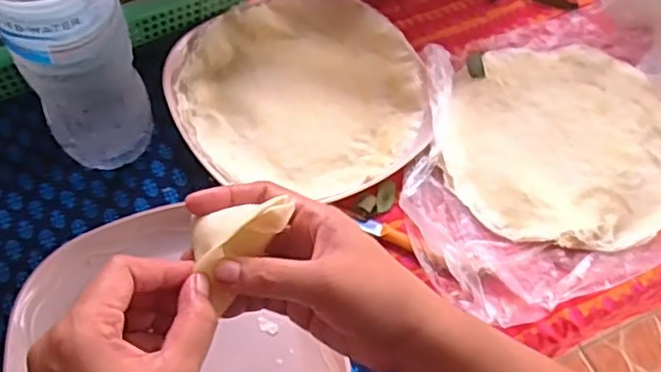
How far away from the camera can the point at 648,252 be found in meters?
0.49

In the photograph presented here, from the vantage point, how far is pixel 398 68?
1.855 ft

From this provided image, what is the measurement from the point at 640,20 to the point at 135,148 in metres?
0.47

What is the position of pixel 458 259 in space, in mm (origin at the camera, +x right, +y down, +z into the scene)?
(89, 51, 452)

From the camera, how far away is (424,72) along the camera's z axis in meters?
0.55

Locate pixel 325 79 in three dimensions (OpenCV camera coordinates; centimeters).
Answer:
(-0.5, -9.5, 56.6)

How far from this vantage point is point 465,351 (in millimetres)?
331

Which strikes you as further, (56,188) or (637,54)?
(637,54)

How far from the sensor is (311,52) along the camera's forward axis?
579mm

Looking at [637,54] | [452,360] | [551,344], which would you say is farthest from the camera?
[637,54]

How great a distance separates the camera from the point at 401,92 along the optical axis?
1.825ft

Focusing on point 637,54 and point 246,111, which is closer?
point 246,111

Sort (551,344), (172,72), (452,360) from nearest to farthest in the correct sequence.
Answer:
(452,360)
(551,344)
(172,72)

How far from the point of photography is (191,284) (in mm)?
320

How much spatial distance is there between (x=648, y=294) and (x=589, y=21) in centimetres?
25.5

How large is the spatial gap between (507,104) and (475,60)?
50mm

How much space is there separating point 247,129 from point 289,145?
3.8 centimetres

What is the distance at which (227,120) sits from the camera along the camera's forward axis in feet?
1.73

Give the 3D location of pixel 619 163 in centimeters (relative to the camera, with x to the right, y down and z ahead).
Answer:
(24.0, -2.0, 53.7)

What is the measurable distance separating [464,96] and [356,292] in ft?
0.98

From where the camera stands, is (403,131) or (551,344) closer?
(551,344)

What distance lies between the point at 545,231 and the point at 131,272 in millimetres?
321

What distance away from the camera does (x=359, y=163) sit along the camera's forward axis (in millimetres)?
522
